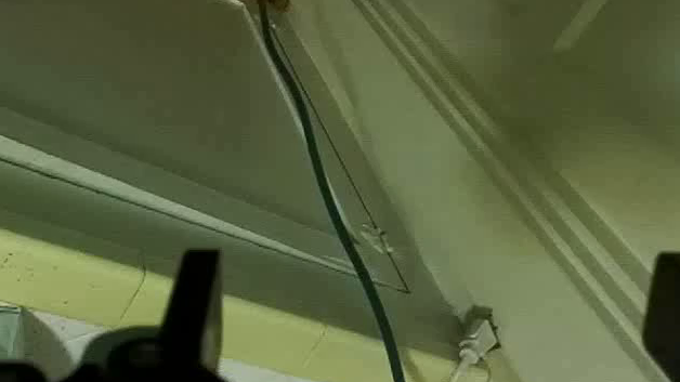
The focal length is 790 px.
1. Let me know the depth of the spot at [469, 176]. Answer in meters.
0.876 meters
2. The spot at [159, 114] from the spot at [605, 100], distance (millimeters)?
452 millimeters
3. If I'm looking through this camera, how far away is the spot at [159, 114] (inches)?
30.8 inches
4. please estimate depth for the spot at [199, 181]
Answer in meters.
0.711 meters
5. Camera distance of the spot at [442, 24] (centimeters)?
116.3 centimeters
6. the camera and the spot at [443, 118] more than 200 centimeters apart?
nope
